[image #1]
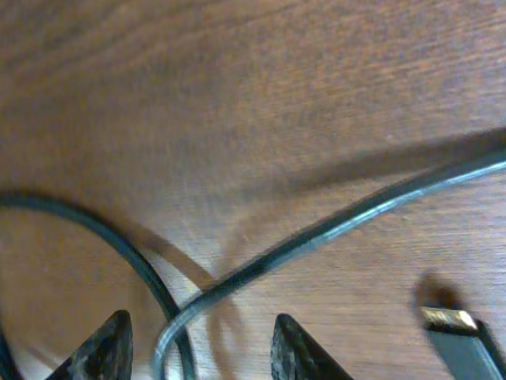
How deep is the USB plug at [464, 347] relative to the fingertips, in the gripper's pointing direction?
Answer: Projected onto the approach axis, the distance from the fingertips to the USB plug at [464, 347] comes to 0.012 metres.
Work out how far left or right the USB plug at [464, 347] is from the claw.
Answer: The horizontal offset in the image from the tool tip to the USB plug at [464, 347] is 0.080 metres right.
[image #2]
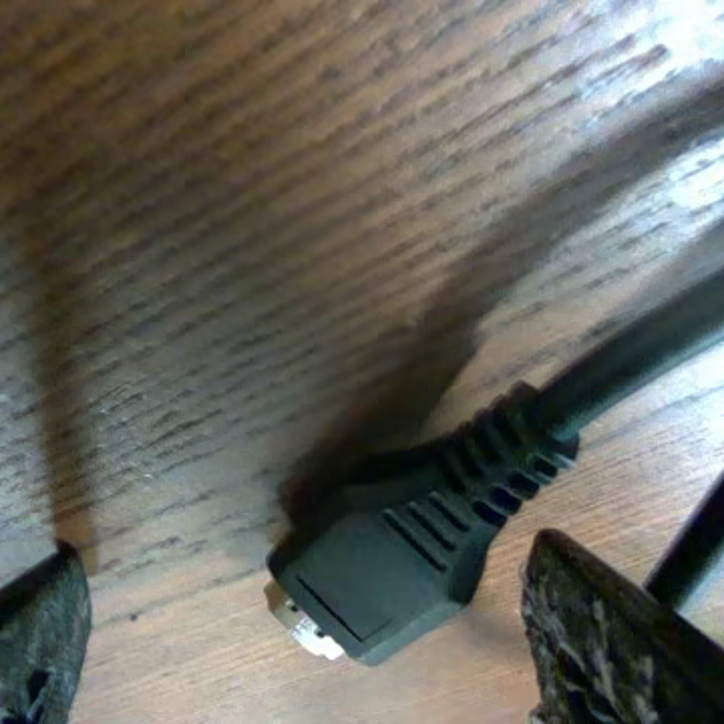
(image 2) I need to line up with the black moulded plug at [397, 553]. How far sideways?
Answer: Taken left-right from the claw, the black moulded plug at [397, 553] is located 0.012 metres right.
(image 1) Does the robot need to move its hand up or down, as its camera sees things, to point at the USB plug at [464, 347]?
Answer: In image space, the end effector points at the USB plug at [464, 347] after moving down.
